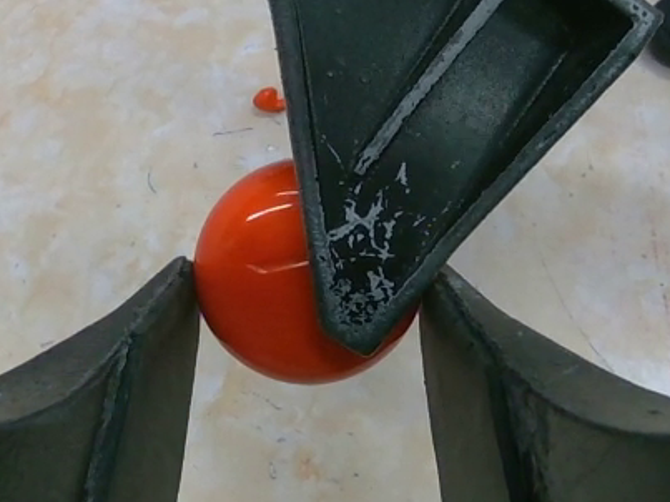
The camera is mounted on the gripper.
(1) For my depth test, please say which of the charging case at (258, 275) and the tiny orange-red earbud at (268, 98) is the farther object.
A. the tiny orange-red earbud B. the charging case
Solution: A
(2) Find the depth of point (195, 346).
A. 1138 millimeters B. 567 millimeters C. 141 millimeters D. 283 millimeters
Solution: C
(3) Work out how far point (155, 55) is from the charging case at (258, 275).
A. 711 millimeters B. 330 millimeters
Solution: B
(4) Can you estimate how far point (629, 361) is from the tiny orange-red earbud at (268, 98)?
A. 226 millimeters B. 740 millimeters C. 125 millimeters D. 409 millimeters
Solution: A
